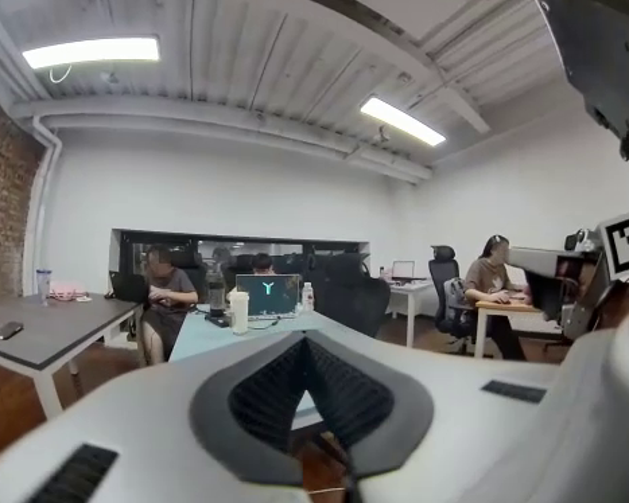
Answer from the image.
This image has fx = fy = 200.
Distance of the table at 198,336 relative to the point at 241,211? Don't use digits. one hundred seventy-eight centimetres
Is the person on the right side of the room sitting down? Yes, at a desk.
In this picture, how far from the camera is the point at 431,105? Don't use digits. one hundred ninety-five centimetres
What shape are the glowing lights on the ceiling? They are long, narrow rectangles that look slightly curved in this view.
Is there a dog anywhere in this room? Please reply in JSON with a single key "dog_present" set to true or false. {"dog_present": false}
Need depth of the point at 226,143 from the camera. Don't use digits. two hundred fourteen centimetres
Quick one: depth of the table at 198,336? Don't use digits. seventy-four centimetres
